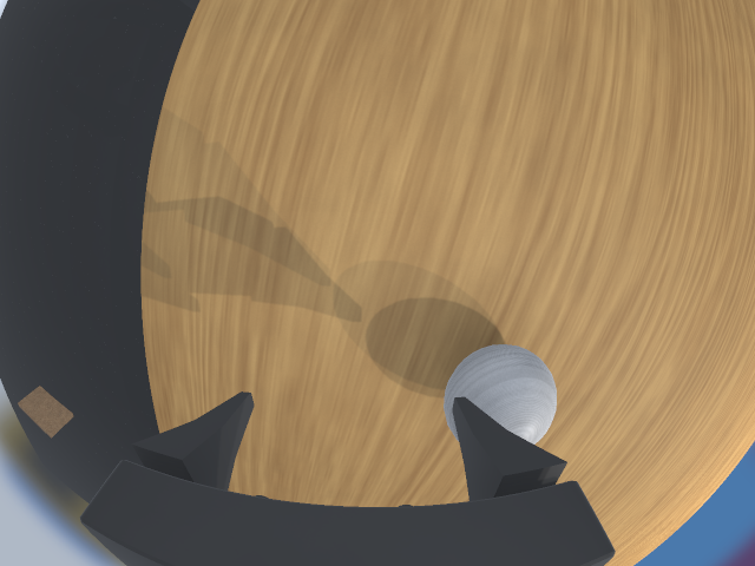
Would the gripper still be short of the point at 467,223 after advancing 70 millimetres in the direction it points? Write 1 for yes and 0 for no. 0
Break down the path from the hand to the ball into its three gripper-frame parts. Right by 63 millimetres, then up by 6 millimetres, then back by 2 millimetres.
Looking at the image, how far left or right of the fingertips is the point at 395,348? Right by 20 millimetres.
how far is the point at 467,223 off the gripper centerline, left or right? Right by 53 millimetres.
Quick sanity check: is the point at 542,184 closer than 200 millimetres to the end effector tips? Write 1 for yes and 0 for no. 1
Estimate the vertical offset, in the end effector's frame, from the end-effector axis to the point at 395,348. Up by 1 millimetre.
